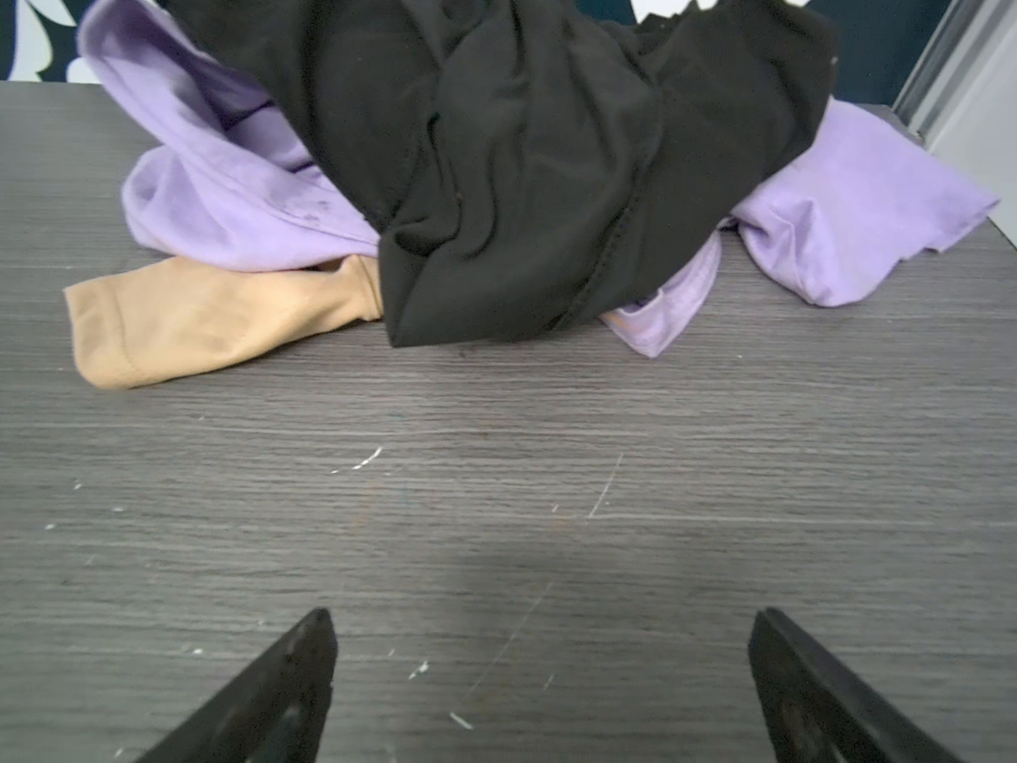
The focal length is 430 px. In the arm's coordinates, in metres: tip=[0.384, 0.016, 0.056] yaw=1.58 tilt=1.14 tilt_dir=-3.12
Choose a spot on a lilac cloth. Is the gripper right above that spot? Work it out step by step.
Lilac cloth: at (228, 196)
Spot straight below the gripper: (547, 661)
Error right in the picture ≈ -0.138 m
Error up in the picture ≈ 0.157 m
Picture right, in the arm's axes = (cos(yaw), sin(yaw)) = (cos(1.58), sin(1.58)) = (-0.009, 1.000)
Picture up, in the arm's axes = (-sin(yaw), cos(yaw)) = (-1.000, -0.009)
Move = error right × picture right + error up × picture up = -0.138 × (-0.009, 1.000) + 0.157 × (-1.000, -0.009) = (-0.156, -0.139) m
New position = tip + move = (0.384, 0.016) + (-0.156, -0.139) = (0.228, -0.123) m
Distance to move = √((-0.156)² + (-0.139)²) = 0.209 m
Lined up (within 0.02 m)? 0.209 ≥ 0.02, so no
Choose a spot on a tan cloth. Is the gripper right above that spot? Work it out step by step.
Tan cloth: at (173, 319)
Spot straight below the gripper: (547, 661)
Error right in the picture ≈ -0.166 m
Error up in the picture ≈ 0.123 m
Picture right, in the arm's axes = (cos(yaw), sin(yaw)) = (cos(1.58), sin(1.58)) = (-0.009, 1.000)
Picture up, in the arm's axes = (-sin(yaw), cos(yaw)) = (-1.000, -0.009)
Move = error right × picture right + error up × picture up = -0.166 × (-0.009, 1.000) + 0.123 × (-1.000, -0.009) = (-0.122, -0.167) m
New position = tip + move = (0.384, 0.016) + (-0.122, -0.167) = (0.262, -0.151) m
Distance to move = √((-0.122)² + (-0.167)²) = 0.207 m
Lined up (within 0.02 m)? 0.207 ≥ 0.02, so no
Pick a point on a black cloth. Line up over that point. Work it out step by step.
Black cloth: at (542, 146)
Spot straight below the gripper: (547, 661)
Error right in the picture ≈ 0.000 m
Error up in the picture ≈ 0.148 m
Picture right, in the arm's axes = (cos(yaw), sin(yaw)) = (cos(1.58), sin(1.58)) = (-0.009, 1.000)
Picture up, in the arm's axes = (-sin(yaw), cos(yaw)) = (-1.000, -0.009)
Move = error right × picture right + error up × picture up = 0.000 × (-0.009, 1.000) + 0.148 × (-1.000, -0.009) = (-0.148, -0.001) m
New position = tip + move = (0.384, 0.016) + (-0.148, -0.001) = (0.236, 0.015) m
Distance to move = √((-0.148)² + (-0.001)²) = 0.148 m
Lined up to begin with (within 0.02 m)? 0.148 ≥ 0.02, so no
